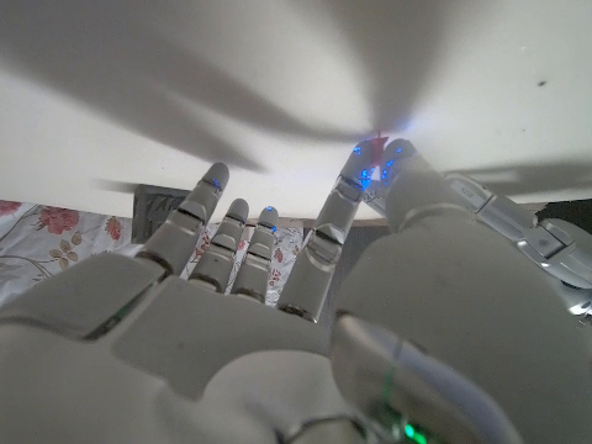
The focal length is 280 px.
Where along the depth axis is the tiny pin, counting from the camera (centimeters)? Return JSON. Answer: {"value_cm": 14.6}
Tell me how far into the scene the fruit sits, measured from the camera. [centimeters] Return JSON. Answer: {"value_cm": null}
